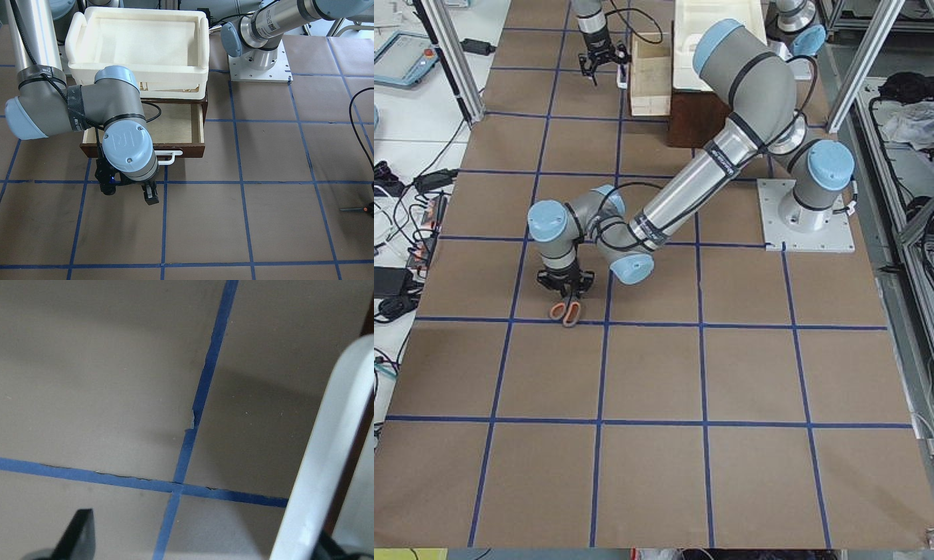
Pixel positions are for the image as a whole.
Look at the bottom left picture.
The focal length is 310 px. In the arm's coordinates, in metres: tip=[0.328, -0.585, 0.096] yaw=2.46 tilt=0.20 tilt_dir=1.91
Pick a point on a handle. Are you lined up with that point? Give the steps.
Handle: at (327, 460)
Going straight down, the gripper lands at: (157, 448)
Error right in the image: about 0.058 m
Error up in the image: about 0.035 m (measured parallel to the ground, though from here the point appears below the landing spot)
Image right, in the arm's axes = (cos(yaw), sin(yaw)) = (cos(2.46), sin(2.46)) = (-0.777, 0.630)
Image up, in the arm's axes = (-sin(yaw), cos(yaw)) = (-0.630, -0.777)
Move = error right * image right + error up * image up = 0.058 * (-0.777, 0.630) + 0.035 * (-0.630, -0.777) = (-0.067, 0.009) m
New position = tip + move = (0.328, -0.585) + (-0.067, 0.009) = (0.261, -0.576) m
Distance to move = sqrt((-0.067)^2 + 0.009^2) = 0.068 m
Lined up (within 0.02 m)? 0.068 >= 0.02, so no
